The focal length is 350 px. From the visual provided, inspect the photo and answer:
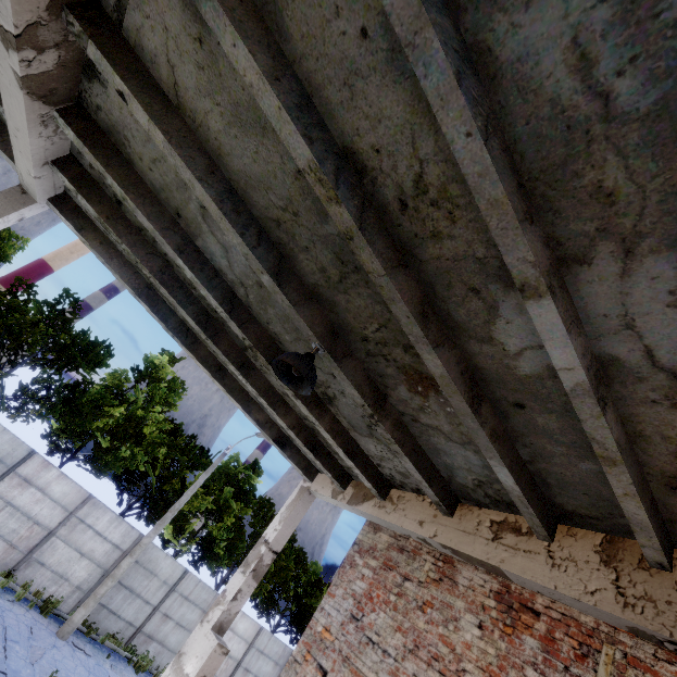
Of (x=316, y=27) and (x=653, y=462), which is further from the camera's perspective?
(x=653, y=462)

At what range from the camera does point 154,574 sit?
1658 cm

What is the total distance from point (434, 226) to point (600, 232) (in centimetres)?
101

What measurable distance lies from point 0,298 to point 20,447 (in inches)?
248

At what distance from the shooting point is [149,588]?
16.4m

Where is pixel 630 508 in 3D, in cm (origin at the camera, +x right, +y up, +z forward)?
(250, -145, 298)

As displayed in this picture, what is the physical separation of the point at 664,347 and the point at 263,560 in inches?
271

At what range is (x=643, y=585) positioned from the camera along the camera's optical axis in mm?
3280

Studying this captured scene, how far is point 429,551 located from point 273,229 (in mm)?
5349

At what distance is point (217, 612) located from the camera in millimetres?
6021

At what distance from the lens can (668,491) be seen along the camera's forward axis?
302 cm

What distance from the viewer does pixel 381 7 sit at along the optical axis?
1.92 meters

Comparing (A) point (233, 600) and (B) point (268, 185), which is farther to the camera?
(A) point (233, 600)

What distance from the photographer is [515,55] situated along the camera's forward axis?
1.77 metres

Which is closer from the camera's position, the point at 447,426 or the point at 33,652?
the point at 447,426

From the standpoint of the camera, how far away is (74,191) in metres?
4.52

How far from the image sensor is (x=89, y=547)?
50.2 ft

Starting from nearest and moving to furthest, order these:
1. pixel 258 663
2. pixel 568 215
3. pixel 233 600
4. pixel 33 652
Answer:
pixel 568 215 → pixel 233 600 → pixel 33 652 → pixel 258 663

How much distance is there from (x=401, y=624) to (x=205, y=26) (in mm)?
6994

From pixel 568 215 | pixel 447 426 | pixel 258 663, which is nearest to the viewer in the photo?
pixel 568 215

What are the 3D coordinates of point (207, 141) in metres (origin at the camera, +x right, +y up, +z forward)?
(-1.21, 1.80, 3.19)

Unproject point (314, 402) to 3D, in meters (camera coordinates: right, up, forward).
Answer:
(-0.36, -0.96, 5.18)

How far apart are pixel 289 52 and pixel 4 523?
19.6 metres
